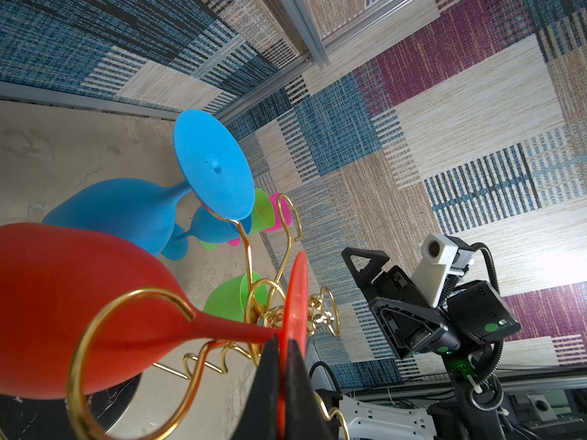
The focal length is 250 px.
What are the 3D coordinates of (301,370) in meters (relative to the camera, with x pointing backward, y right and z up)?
(-0.079, 0.002, -0.044)

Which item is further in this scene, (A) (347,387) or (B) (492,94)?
(A) (347,387)

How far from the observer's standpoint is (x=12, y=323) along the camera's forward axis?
9.7 centimetres

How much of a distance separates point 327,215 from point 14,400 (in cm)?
70.5

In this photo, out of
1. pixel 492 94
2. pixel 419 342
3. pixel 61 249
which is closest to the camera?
pixel 61 249

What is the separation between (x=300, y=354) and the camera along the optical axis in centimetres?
8.7

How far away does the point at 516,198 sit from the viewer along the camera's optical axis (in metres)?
0.637

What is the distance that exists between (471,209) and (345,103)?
1.415 feet

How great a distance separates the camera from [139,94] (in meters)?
0.514

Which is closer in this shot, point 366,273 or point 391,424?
point 366,273

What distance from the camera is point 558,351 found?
70.5cm

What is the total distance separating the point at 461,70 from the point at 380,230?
0.424 meters

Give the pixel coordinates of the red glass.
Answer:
[40, 304]

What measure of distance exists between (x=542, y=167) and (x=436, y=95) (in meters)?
0.288

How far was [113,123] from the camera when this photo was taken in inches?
17.55

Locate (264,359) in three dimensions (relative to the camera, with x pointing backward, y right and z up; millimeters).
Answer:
(-80, -10, -42)

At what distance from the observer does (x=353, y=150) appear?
72.7cm

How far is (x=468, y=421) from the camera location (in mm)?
458
